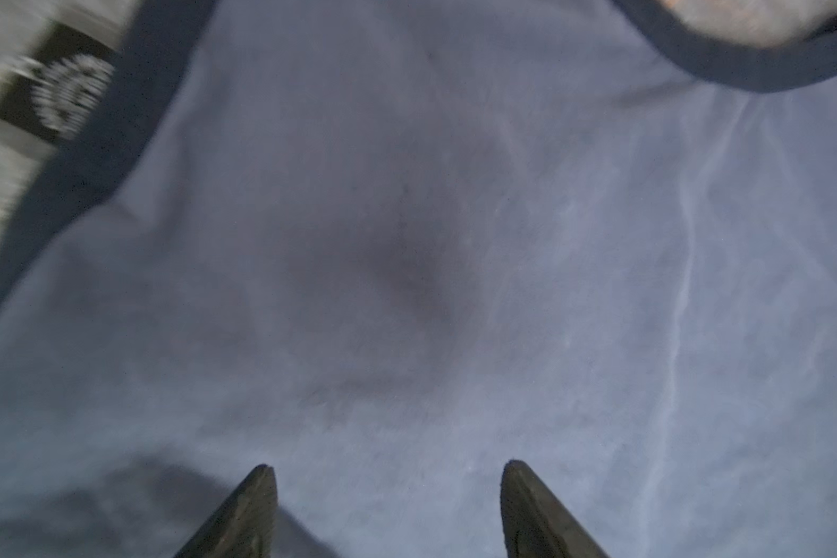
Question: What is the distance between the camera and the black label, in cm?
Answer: 10.3 centimetres

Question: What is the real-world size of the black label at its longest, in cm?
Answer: 3.1 centimetres

